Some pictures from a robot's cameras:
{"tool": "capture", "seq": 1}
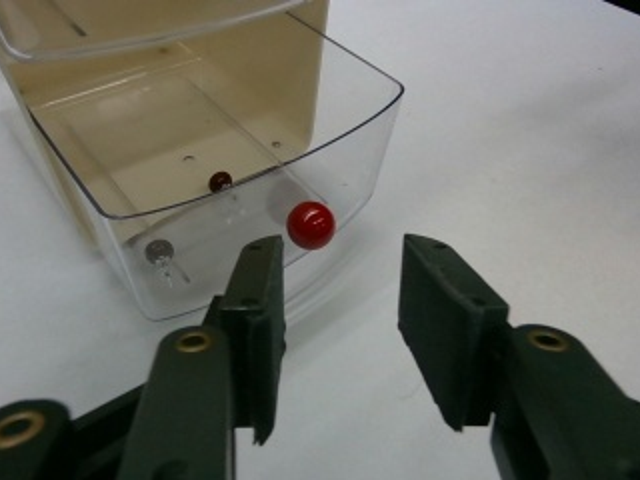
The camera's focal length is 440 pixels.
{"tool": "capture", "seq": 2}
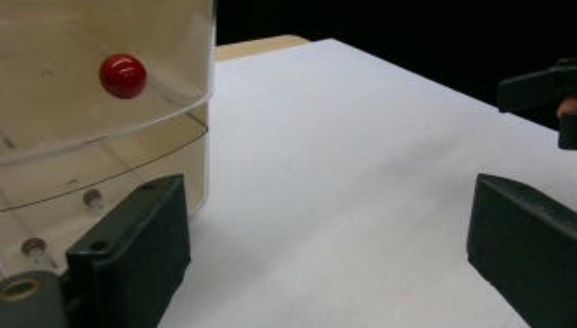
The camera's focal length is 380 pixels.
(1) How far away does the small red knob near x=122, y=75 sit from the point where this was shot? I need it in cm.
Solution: 14.3 centimeters
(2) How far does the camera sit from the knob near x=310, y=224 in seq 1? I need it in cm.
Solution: 15.1 centimeters
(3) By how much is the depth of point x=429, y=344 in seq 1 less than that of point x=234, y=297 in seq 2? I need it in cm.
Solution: 14.7 centimeters
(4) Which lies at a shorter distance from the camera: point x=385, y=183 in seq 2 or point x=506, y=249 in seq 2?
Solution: point x=506, y=249 in seq 2
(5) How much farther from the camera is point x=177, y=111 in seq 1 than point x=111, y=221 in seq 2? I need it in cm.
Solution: 18.2 centimeters
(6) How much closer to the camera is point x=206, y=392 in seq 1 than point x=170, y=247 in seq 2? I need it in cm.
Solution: 2.5 centimeters
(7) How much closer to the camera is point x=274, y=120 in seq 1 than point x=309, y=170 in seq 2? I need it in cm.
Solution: 10.4 centimeters
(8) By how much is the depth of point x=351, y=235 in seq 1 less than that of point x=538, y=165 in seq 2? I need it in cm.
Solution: 19.3 centimeters
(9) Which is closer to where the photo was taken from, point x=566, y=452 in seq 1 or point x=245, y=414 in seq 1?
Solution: point x=566, y=452 in seq 1
